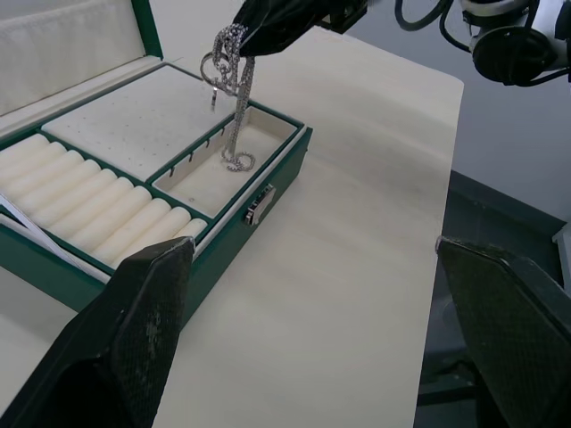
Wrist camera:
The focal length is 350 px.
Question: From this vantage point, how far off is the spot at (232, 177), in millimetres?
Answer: 275 mm

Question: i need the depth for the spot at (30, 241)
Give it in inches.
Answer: 7.4 in

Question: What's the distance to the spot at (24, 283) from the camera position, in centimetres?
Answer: 23.0 cm

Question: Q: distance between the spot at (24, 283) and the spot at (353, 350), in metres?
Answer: 0.228 m

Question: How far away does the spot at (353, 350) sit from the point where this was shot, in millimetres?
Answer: 249 mm

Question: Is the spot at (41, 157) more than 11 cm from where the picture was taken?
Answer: Yes

